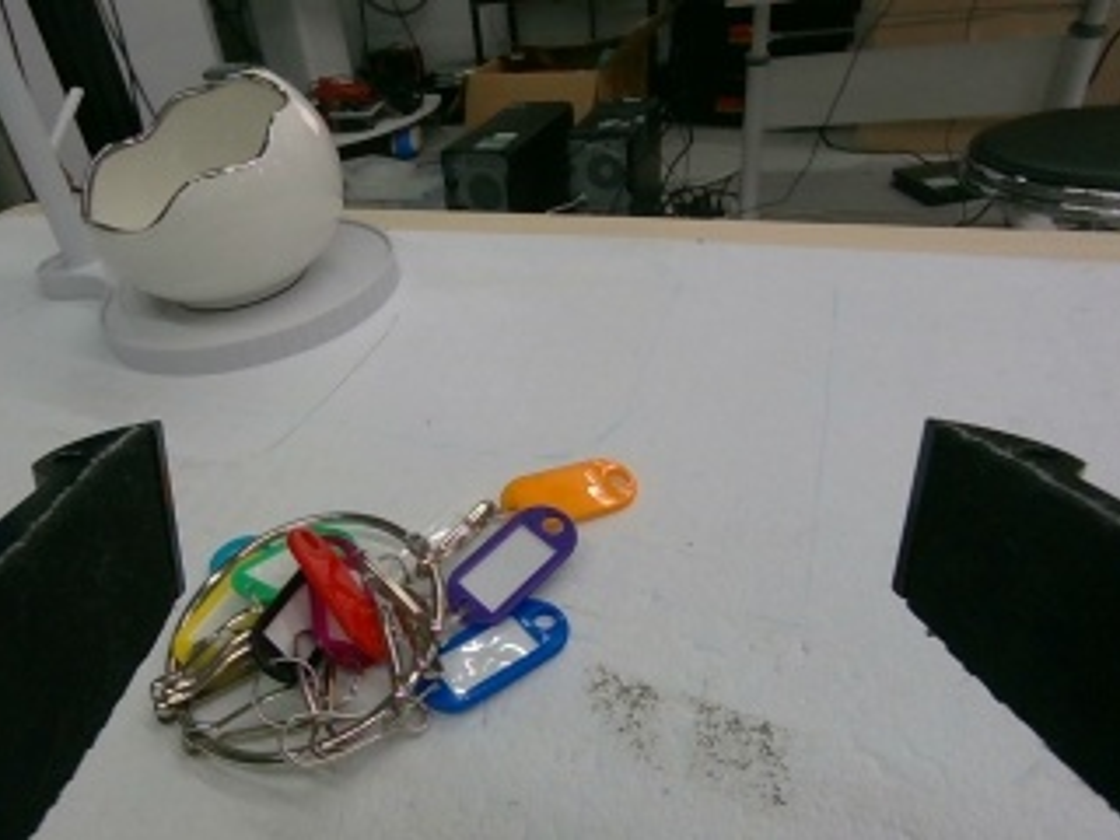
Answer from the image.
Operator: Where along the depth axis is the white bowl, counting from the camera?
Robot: 0.340 m
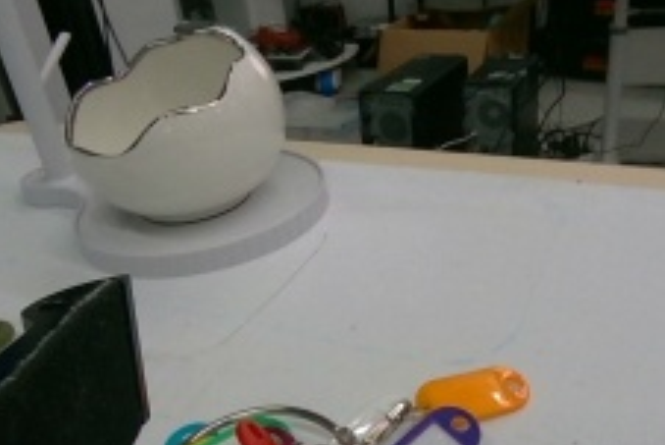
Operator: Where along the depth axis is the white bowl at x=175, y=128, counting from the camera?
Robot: 0.341 m
